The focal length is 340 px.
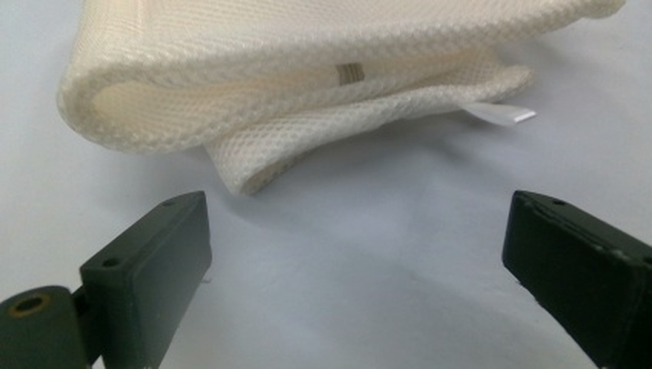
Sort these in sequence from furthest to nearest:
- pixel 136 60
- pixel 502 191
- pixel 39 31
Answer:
pixel 39 31 → pixel 502 191 → pixel 136 60

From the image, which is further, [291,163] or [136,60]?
[291,163]

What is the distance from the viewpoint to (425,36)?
5.35 inches

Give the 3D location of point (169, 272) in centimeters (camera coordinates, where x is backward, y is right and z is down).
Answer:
(-7.5, -3.5, 2.0)

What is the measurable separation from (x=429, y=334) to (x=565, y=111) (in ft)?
0.467

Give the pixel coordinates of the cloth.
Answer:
[308,69]

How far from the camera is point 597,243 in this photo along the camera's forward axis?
6.6 centimetres

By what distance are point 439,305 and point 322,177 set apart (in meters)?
0.078

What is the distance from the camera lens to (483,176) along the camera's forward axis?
16.3 cm

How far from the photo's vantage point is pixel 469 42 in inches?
5.63

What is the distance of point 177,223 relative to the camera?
0.080m

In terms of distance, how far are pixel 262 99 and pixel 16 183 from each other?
14.8cm

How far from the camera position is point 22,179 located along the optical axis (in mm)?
178

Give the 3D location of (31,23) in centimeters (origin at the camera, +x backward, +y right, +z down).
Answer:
(-25.2, -22.2, -12.1)

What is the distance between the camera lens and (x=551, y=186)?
6.19 inches

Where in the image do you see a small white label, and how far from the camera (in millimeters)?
(505, 114), 177 millimeters

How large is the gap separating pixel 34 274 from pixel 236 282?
9.3 centimetres

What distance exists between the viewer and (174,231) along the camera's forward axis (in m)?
0.077

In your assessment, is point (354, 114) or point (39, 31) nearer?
point (354, 114)
